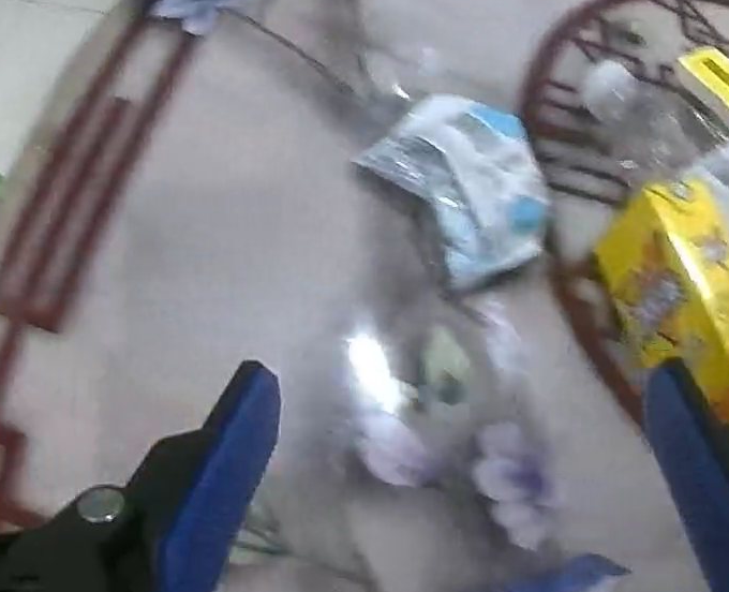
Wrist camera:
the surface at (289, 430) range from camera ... 253 mm
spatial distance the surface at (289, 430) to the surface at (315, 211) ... 100 mm
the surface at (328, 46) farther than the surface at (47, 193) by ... 63 mm
